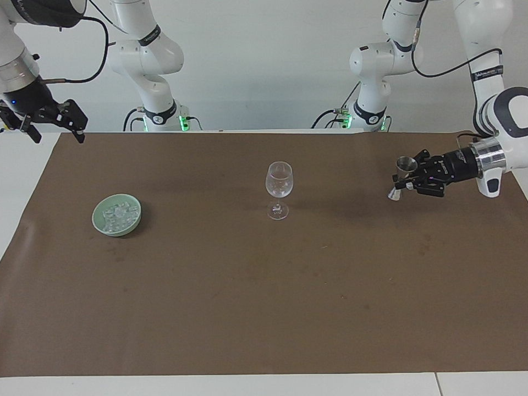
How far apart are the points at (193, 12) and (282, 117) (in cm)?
74.2
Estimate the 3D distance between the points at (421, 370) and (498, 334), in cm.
23.3
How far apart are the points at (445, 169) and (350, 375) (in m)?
0.529
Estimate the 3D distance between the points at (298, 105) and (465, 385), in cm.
153.3
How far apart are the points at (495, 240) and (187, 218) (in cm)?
92.5
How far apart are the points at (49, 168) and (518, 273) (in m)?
1.480
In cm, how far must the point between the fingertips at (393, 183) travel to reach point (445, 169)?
11.7
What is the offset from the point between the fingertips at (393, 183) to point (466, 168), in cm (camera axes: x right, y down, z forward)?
13.2, -3.0, -8.1
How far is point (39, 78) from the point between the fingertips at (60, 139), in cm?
15.8
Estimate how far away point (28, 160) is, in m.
1.149
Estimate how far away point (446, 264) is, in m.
0.952
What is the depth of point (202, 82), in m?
1.771
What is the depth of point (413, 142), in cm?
122.7
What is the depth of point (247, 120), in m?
2.011
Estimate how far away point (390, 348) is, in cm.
81.9
